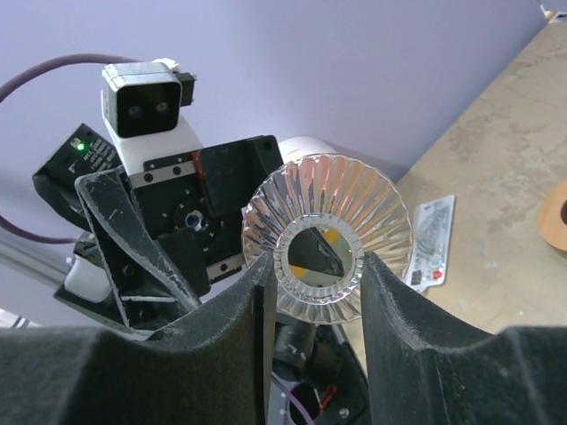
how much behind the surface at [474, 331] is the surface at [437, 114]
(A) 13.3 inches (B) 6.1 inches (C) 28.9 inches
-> (C) 28.9 inches
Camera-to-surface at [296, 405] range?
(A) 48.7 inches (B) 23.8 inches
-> (B) 23.8 inches
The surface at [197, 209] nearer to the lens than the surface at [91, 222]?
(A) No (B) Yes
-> (A) No
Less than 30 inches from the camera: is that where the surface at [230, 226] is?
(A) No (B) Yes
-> (B) Yes
